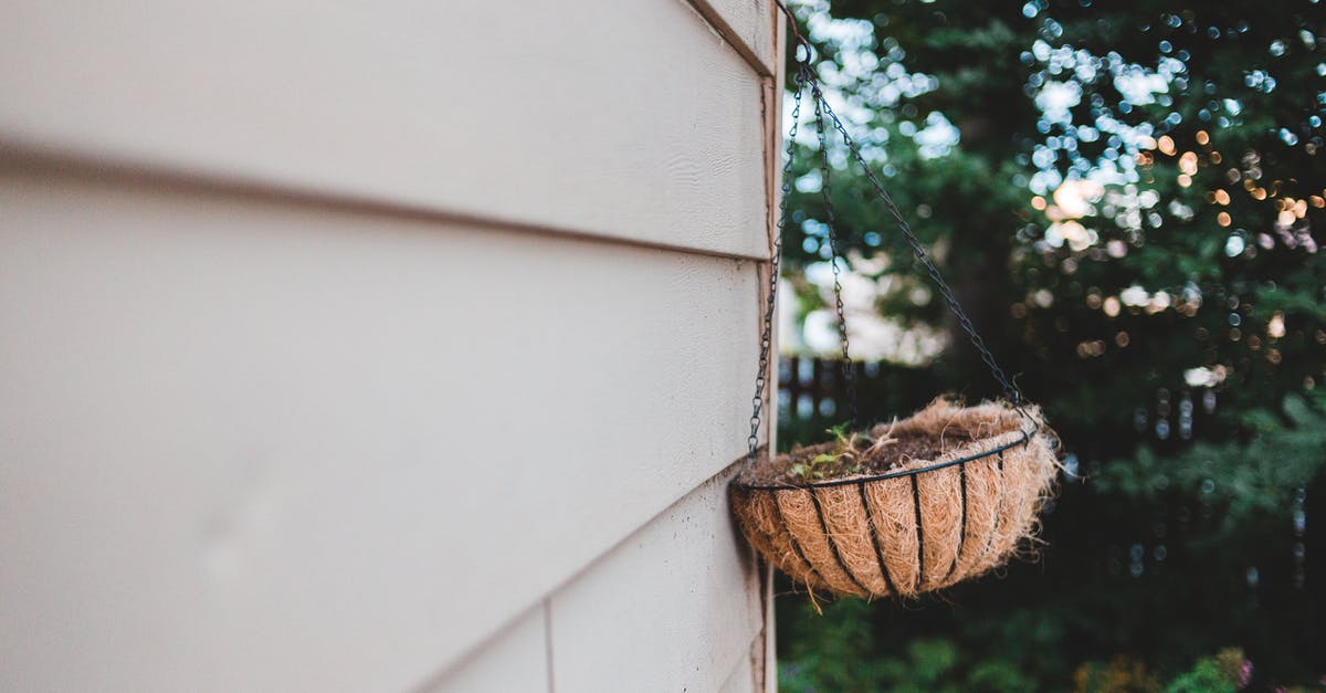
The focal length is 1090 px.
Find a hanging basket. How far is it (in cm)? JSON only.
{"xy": [906, 503], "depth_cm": 97.8}
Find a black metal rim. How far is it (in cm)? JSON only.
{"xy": [890, 475], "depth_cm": 97.2}
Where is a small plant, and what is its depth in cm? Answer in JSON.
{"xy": [842, 454], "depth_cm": 119.3}
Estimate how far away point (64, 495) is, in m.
0.477
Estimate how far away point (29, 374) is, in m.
0.468
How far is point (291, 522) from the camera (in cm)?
55.0
